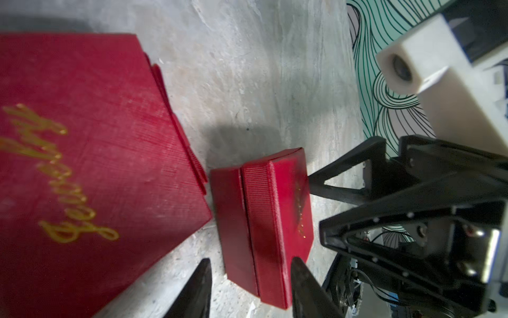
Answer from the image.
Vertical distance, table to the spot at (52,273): 3.5 cm.
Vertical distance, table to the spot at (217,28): 0.0 cm.
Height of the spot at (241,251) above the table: 2.1 cm.
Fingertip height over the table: 4.6 cm.
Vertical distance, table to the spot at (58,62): 3.0 cm.
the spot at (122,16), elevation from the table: 0.0 cm.
